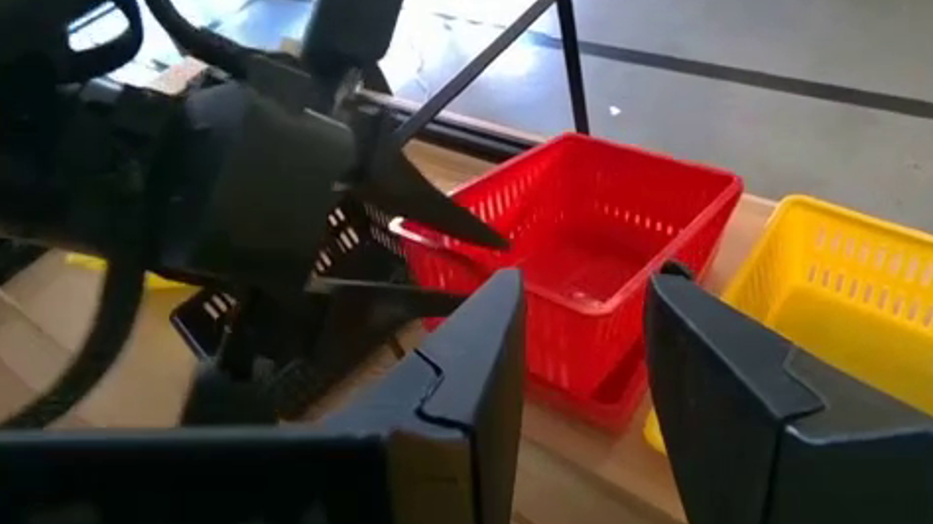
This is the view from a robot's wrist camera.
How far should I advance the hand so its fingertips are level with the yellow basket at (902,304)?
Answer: 18.8 centimeters.
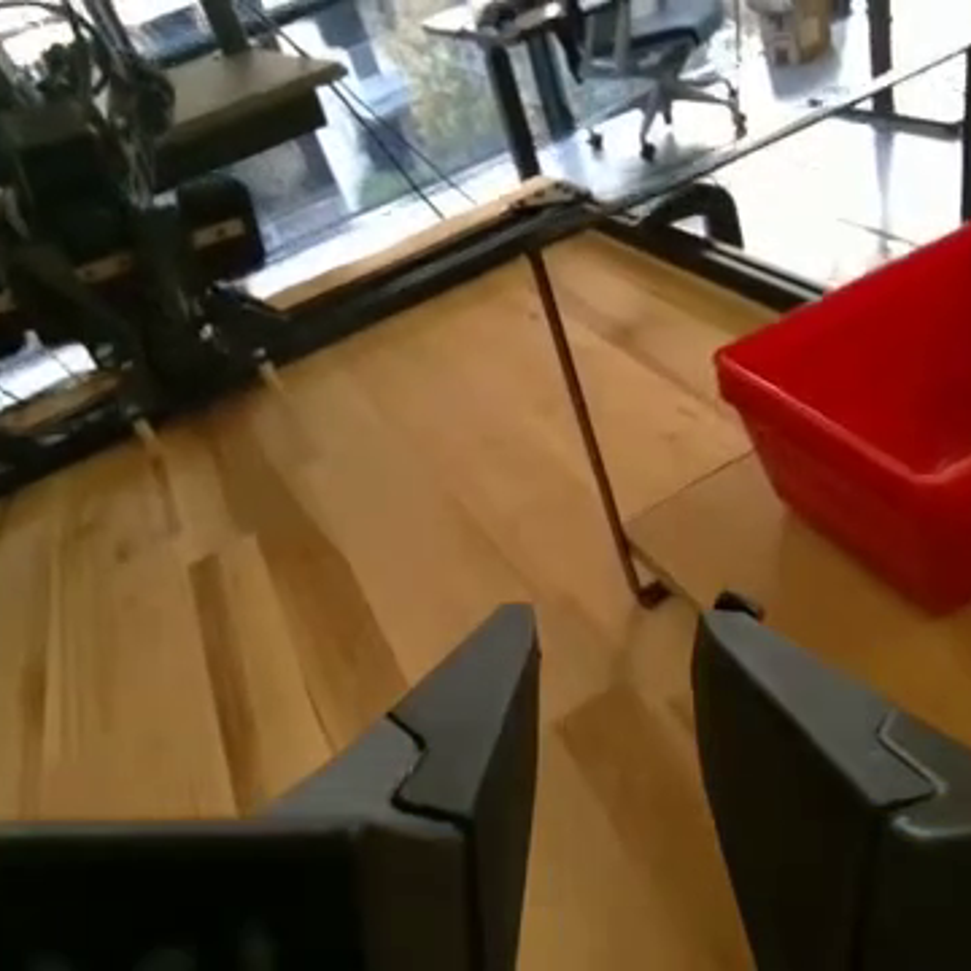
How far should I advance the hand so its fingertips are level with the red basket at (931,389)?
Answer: 27.3 centimeters.
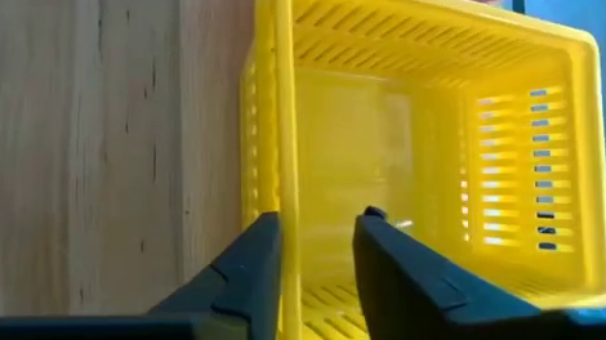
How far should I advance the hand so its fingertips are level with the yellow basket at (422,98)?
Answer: 14.8 centimeters.
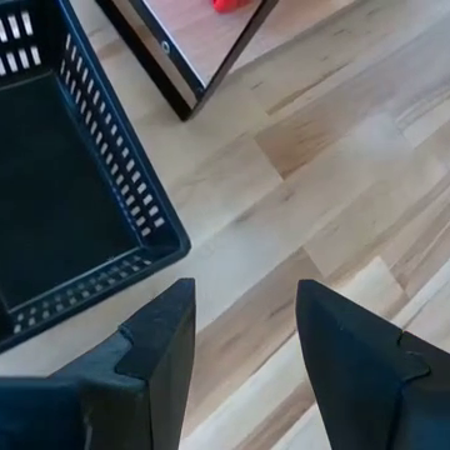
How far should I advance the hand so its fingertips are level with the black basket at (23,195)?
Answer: 13.1 centimeters.
